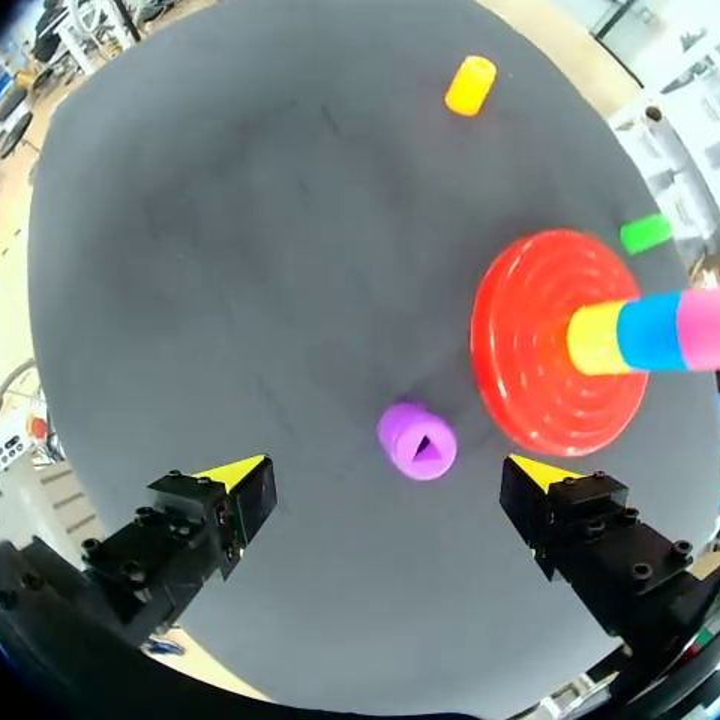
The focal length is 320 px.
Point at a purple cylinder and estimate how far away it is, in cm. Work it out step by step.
Position in the image: (419, 441)
Endpoints: (393, 464), (439, 418)
Span in the image = √((439 - 393)² + (464 - 418)²) = 65 px
True span ≈ 3.1 cm
Distance from the camera = focal length × true span / span in the image = 320 × 3.1 / 65 = 15.3 cm
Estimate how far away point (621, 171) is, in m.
0.254
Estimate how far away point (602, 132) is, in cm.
25.5
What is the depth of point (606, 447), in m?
0.225
